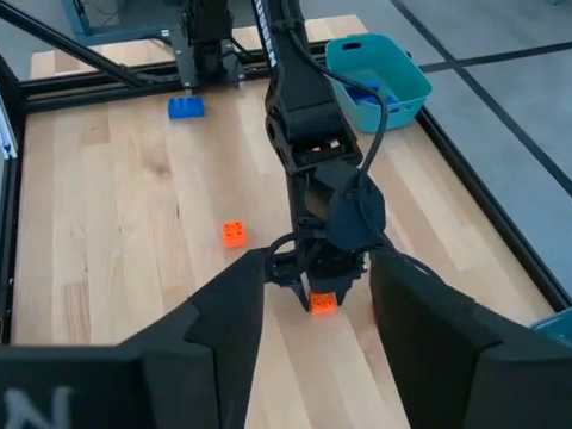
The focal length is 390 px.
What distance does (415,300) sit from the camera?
0.082 m

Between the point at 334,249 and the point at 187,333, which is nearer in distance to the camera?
the point at 187,333

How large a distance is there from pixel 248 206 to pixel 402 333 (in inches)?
21.31

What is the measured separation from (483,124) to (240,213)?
1.834 metres

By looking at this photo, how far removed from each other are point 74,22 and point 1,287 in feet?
5.622

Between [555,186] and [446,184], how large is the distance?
1489mm

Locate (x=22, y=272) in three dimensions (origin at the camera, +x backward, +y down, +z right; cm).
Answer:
(-53.4, 8.2, -37.2)

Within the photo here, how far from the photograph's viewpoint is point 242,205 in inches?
24.55

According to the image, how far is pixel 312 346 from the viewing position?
1.662 ft

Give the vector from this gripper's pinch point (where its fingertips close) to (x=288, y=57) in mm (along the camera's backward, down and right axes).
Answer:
(-282, -177, -6)

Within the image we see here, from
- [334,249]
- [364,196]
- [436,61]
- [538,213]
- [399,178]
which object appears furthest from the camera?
[436,61]

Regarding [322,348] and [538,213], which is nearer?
[322,348]

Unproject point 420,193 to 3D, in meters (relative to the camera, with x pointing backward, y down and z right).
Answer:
(-0.664, -0.036, 0.228)

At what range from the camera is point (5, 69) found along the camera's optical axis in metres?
0.641

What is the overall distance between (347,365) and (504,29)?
2.879 meters

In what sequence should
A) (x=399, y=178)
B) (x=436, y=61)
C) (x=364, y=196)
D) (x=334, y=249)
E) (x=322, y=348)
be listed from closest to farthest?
(x=364, y=196)
(x=334, y=249)
(x=322, y=348)
(x=399, y=178)
(x=436, y=61)

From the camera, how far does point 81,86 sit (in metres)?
0.738

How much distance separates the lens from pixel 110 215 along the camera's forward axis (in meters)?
0.596

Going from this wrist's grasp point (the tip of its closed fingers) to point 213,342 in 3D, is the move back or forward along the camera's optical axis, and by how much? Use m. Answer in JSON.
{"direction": "back", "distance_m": 0.046}

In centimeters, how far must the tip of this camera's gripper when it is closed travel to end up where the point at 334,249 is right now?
32.8

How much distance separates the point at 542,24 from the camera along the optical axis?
2647mm

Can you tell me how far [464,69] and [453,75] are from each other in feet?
0.340

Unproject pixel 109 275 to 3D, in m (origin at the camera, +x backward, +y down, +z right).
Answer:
(-0.540, 0.087, -0.250)

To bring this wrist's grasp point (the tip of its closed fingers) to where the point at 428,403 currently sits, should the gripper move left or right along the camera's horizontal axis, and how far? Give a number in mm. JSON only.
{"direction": "right", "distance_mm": 20}

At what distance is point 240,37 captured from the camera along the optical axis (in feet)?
2.865

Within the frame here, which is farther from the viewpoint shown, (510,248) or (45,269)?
(510,248)

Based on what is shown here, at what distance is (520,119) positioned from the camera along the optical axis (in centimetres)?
205.5
